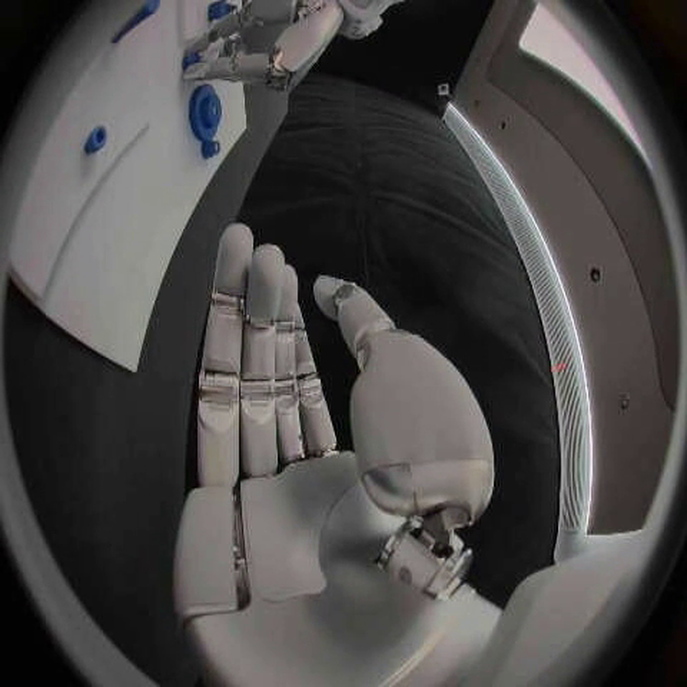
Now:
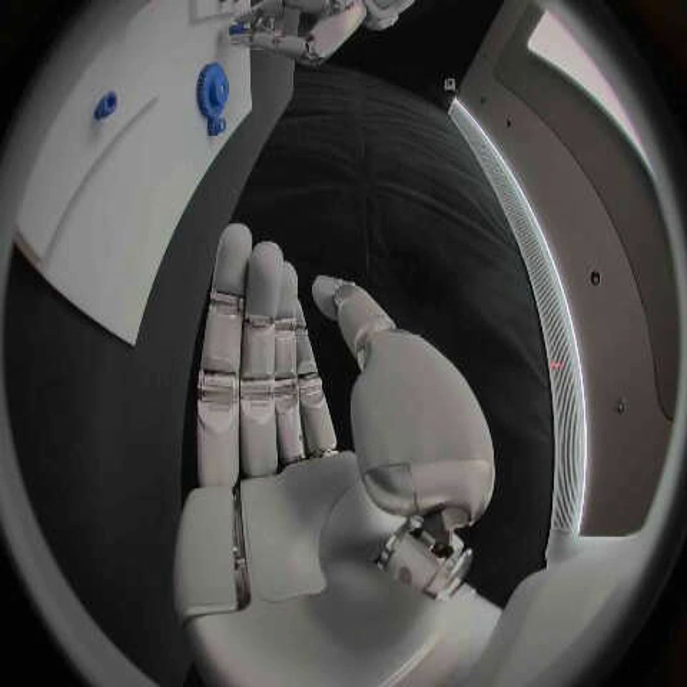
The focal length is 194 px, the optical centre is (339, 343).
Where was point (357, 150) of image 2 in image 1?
[353, 161]
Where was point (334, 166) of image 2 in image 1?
[331, 178]
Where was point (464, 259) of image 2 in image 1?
[463, 264]
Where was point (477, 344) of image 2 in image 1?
[478, 348]
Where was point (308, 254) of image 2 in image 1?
[307, 263]
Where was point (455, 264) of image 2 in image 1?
[454, 269]
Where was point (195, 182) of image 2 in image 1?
[192, 203]
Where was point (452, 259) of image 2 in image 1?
[451, 264]
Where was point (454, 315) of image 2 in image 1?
[454, 320]
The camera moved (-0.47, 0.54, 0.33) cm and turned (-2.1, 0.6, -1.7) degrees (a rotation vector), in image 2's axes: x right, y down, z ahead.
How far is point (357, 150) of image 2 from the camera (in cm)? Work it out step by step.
In image 1: (353, 161)
Lens distortion: small
Without the rotation = (353, 161) rotated by (2.1, -0.6, 1.7) degrees = (357, 148)
Disparity in y = 148 - 150 = -2 px, too small to triangulate
Depth ~ 87.1 cm
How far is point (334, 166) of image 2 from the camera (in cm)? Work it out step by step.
In image 1: (331, 178)
Lens distortion: too large to triangulate
Depth ~ 80.2 cm
